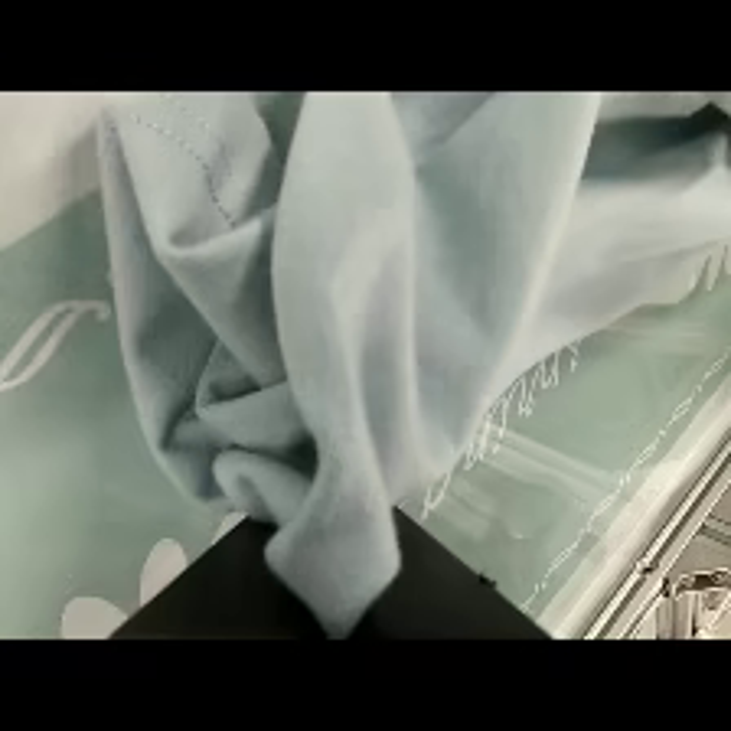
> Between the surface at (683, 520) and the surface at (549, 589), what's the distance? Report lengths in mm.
127
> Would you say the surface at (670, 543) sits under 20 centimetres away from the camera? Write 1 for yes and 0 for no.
0
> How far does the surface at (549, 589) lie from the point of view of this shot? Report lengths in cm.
35.4
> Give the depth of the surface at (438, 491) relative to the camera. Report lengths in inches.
10.4
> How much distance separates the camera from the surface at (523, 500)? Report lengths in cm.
31.1
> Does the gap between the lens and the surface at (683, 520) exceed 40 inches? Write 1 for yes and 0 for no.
0
